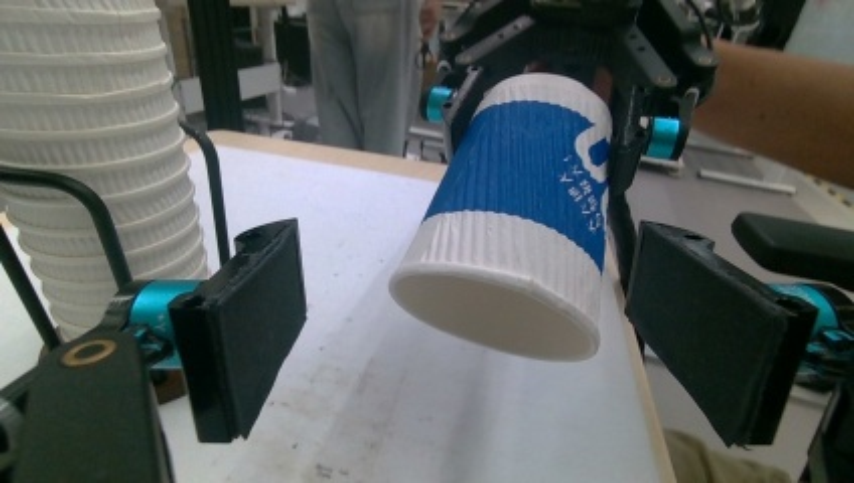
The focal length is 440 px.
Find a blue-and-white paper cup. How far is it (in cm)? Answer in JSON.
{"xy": [496, 278], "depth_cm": 11.4}
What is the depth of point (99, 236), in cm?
18.3
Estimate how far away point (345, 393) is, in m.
0.250
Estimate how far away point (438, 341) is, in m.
0.294
